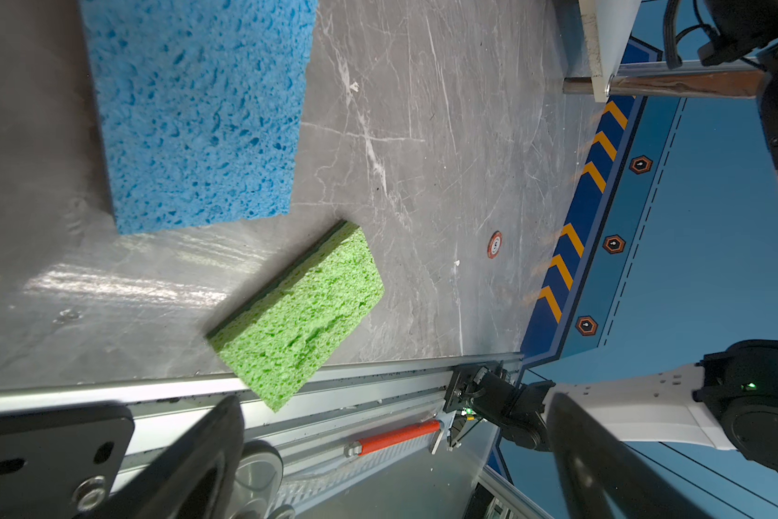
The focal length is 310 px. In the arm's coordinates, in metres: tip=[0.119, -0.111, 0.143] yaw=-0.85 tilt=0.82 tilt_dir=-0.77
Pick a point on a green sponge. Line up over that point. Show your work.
Green sponge: pixel (282, 337)
Spot straight below the gripper: (216, 260)
Offset right in the image: about 0.020 m
Offset up in the image: about -0.054 m
Image right, in the arm's axes = (cos(yaw), sin(yaw)) = (cos(-0.85), sin(-0.85)) = (0.660, -0.751)
Image up, in the arm's axes = (-sin(yaw), cos(yaw)) = (0.751, 0.660)
Move = offset right * image right + offset up * image up = 0.020 * (0.660, -0.751) + (-0.054) * (0.751, 0.660) = (-0.027, -0.051) m
Goal = tip + move = (0.119, -0.111) + (-0.027, -0.051) = (0.092, -0.162) m
Length of the move = sqrt((-0.027)^2 + (-0.051)^2) = 0.058 m
Lined up before moving (within 0.02 m)? 0.058 >= 0.02, so no
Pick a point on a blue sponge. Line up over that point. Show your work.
Blue sponge: pixel (198, 31)
Spot straight below the gripper: (216, 260)
Offset right in the image: about 0.000 m
Offset up in the image: about 0.103 m
Image right, in the arm's axes = (cos(yaw), sin(yaw)) = (cos(-0.85), sin(-0.85)) = (0.660, -0.751)
Image up, in the arm's axes = (-sin(yaw), cos(yaw)) = (0.751, 0.660)
Move = offset right * image right + offset up * image up = 0.000 * (0.660, -0.751) + 0.103 * (0.751, 0.660) = (0.077, 0.068) m
Goal = tip + move = (0.119, -0.111) + (0.077, 0.068) = (0.196, -0.043) m
Length of the move = sqrt(0.077^2 + 0.068^2) = 0.103 m
Lined up before moving (within 0.02 m)? 0.103 >= 0.02, so no
